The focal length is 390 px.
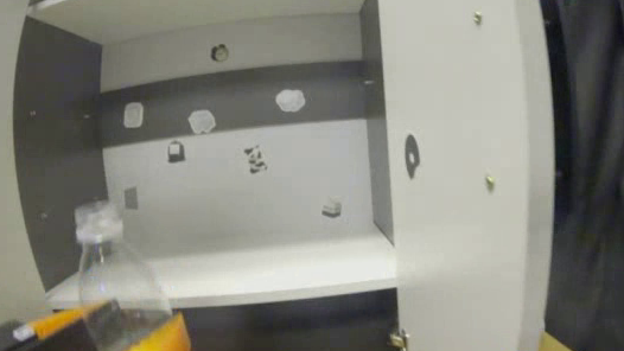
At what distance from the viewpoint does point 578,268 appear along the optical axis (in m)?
0.824

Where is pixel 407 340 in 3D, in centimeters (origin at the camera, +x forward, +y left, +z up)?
(39.1, -10.5, -21.9)

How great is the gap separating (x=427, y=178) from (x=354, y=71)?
423mm

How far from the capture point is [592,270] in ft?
2.725

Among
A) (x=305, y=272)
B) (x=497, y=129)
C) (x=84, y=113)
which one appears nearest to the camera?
(x=497, y=129)

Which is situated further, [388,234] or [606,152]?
[606,152]

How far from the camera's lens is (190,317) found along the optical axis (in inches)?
27.24

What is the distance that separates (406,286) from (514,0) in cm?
32.9

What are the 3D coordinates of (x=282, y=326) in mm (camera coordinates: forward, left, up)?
(684, 67, -329)

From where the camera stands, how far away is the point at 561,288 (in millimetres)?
826

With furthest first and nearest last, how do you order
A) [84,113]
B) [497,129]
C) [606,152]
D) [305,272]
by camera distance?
[606,152]
[84,113]
[305,272]
[497,129]

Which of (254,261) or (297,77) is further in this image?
(297,77)

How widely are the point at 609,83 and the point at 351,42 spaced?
721 mm

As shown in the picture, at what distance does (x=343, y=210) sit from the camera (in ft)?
2.181

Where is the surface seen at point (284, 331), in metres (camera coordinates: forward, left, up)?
(0.667, 0.064, -0.333)

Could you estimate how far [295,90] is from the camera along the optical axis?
64.6cm

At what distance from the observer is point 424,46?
263 millimetres

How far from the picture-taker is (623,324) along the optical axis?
29.98 inches

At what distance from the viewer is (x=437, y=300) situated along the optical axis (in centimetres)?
27.9

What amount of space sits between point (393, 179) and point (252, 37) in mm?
421

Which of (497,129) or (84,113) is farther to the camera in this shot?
(84,113)

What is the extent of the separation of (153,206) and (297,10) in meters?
0.461

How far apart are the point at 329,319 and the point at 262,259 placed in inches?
10.80
